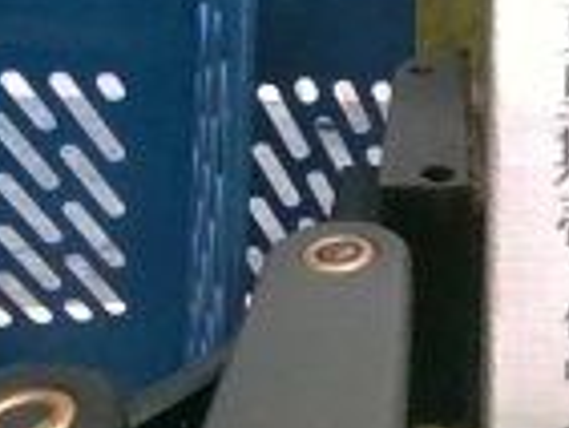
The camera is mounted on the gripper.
<question>Please report the distance between the lens and the point at 110,54. Use centimeters. Digits only.</question>
<answer>23</answer>
<question>Please report the distance between the lens and the point at 155,345. Use centimeters. Digits only.</question>
<answer>30</answer>
<question>Please report the distance between the lens and the point at 449,365. Use centimeters. Digits only.</question>
<answer>9</answer>
<question>Please report the distance between the lens and the point at 470,393. Use centimeters. Digits only.</question>
<answer>9</answer>
<question>Please report the distance between the lens and the point at 312,54. Use centimeters. Digits only.</question>
<answer>24</answer>
<question>Please report the distance between the lens and the point at 340,345. Use centimeters. Digits only.</question>
<answer>7</answer>
